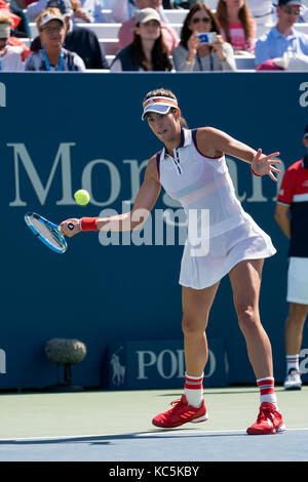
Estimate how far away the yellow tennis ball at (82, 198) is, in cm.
1122.7
